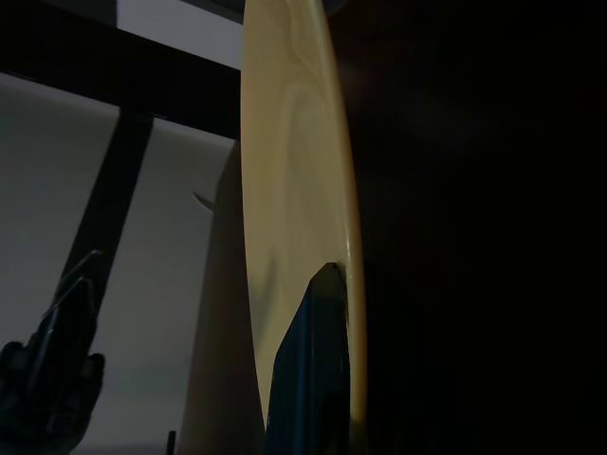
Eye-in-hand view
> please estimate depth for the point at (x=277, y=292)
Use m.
approximately 0.192 m
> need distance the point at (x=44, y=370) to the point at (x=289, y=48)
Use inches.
approximately 8.0 in
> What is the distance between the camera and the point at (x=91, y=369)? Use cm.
approximately 22.4 cm
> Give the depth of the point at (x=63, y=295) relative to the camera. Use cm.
approximately 20.9 cm
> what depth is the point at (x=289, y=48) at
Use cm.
approximately 13.9 cm
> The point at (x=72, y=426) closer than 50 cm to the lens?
yes
